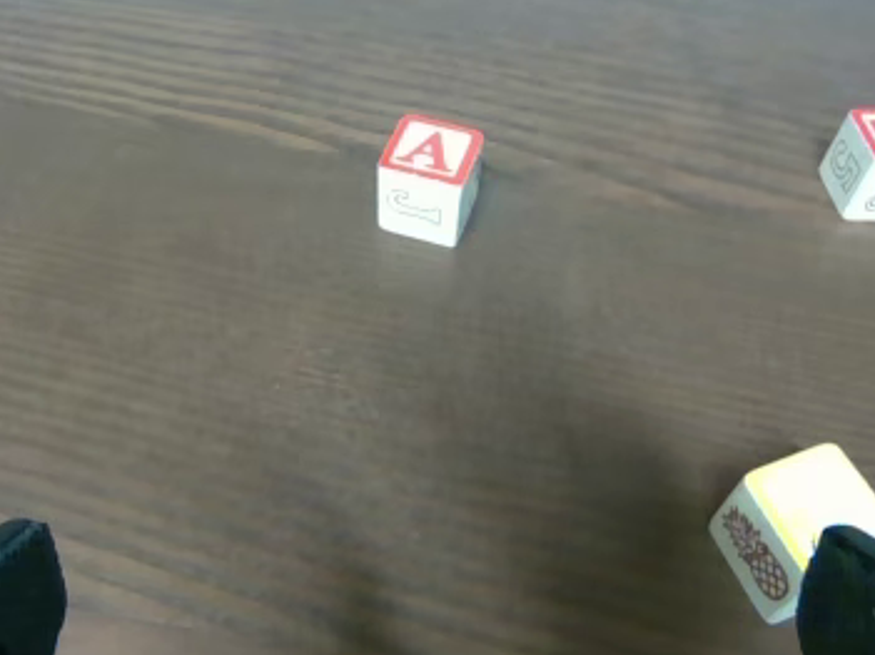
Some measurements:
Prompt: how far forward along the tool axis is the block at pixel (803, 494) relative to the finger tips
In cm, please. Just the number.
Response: 8.5

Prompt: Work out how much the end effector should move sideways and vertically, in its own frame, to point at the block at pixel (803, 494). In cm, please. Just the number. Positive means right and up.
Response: [9.4, -6.3]

